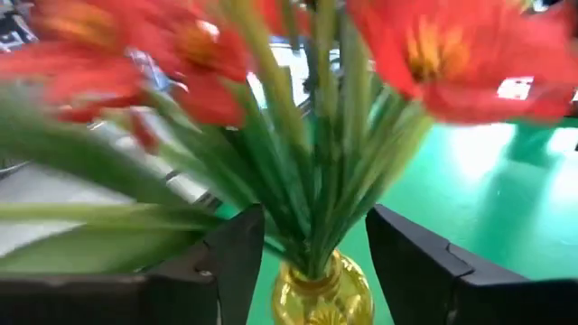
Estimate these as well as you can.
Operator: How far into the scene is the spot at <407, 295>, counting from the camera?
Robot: 76mm
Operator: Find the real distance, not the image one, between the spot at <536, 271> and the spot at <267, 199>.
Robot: 289mm
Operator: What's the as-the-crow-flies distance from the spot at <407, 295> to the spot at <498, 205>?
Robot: 322mm
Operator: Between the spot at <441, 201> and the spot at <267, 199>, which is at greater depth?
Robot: the spot at <441, 201>
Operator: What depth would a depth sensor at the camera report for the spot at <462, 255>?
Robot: 67mm
